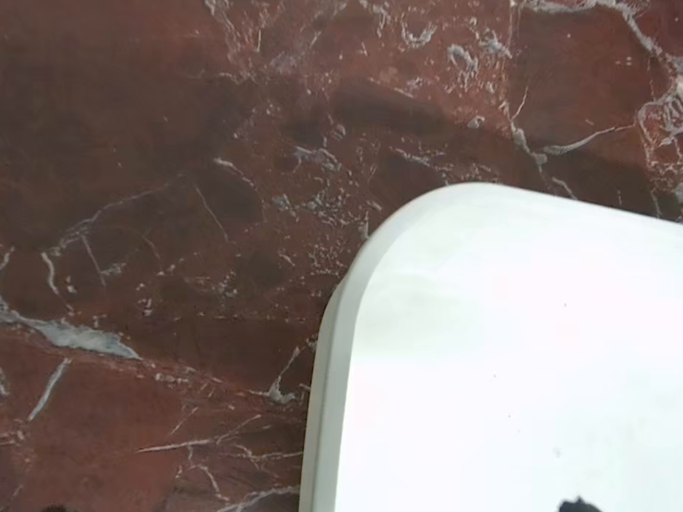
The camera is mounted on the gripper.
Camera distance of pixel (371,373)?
It's about 20.1 centimetres away.

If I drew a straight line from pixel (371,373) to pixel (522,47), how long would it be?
Close to 16.9 centimetres.

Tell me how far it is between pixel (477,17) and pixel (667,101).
Straight line: 11.7 centimetres.

